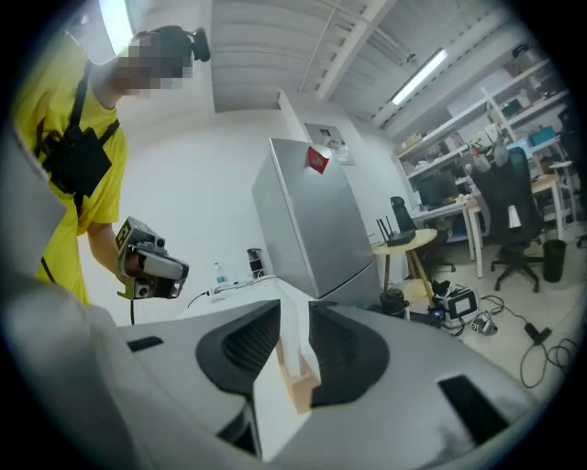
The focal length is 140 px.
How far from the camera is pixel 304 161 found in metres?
0.716

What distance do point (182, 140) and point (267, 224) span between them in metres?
1.389

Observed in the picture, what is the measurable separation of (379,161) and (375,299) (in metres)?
2.160

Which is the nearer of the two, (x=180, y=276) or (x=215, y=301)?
(x=180, y=276)

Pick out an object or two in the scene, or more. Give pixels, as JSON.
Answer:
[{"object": "white card", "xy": [292, 335]}, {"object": "small wooden holder", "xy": [300, 388]}]

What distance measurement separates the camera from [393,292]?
0.399 metres

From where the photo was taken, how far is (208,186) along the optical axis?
1113 mm

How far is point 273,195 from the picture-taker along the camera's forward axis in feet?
2.492

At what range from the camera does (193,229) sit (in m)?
1.019

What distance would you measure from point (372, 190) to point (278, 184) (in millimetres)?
1244

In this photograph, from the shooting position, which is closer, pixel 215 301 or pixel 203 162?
pixel 215 301

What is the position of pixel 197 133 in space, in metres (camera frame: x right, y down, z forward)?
(-1.067, -1.106, 1.146)

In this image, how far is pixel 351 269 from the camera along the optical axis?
0.713 meters

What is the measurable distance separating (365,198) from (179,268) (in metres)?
1.556

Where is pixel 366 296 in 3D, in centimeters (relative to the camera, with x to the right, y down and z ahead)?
(43.6, 37.7, 74.1)

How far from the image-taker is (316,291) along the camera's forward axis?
23.28 inches

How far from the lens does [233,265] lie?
3.517ft

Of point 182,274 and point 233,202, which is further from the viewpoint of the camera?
point 233,202
